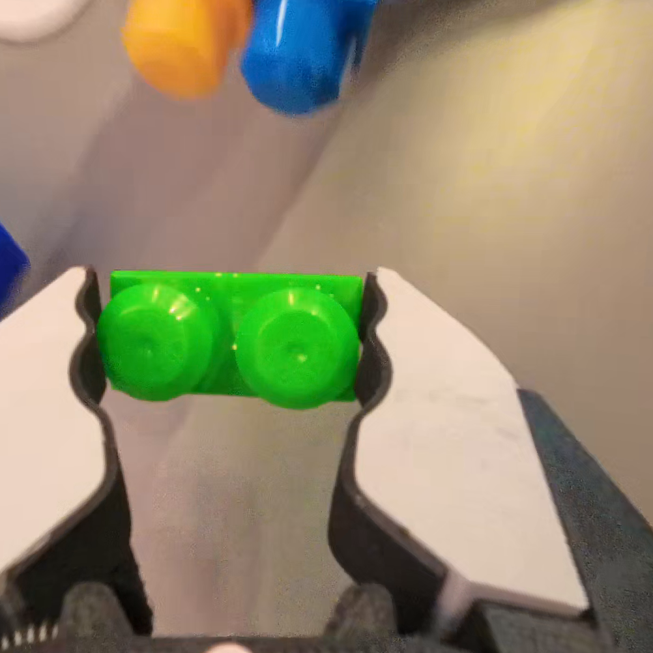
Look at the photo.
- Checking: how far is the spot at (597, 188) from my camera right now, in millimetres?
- Roughly 249mm.
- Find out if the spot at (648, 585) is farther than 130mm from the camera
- Nope.
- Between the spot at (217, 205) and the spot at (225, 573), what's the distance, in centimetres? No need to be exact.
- Roughly 15cm.
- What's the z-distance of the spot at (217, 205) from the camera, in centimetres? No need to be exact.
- Roughly 23cm.
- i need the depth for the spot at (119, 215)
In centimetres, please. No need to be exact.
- Roughly 22cm.
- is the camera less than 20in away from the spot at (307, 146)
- Yep.
